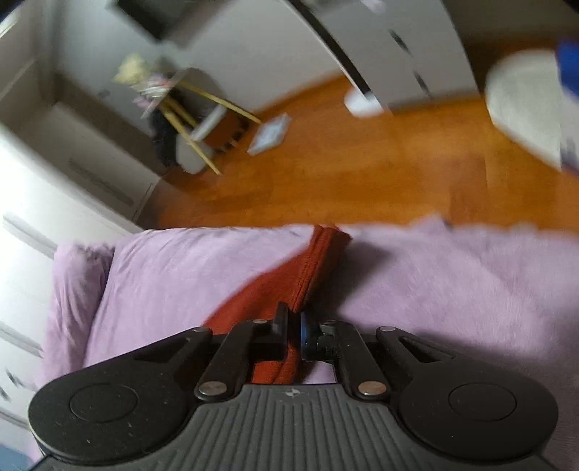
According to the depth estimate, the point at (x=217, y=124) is 1.7 meters from the camera.
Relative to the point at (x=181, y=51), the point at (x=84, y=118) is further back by 1.0 meters.
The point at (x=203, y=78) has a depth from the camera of 1.6 meters.
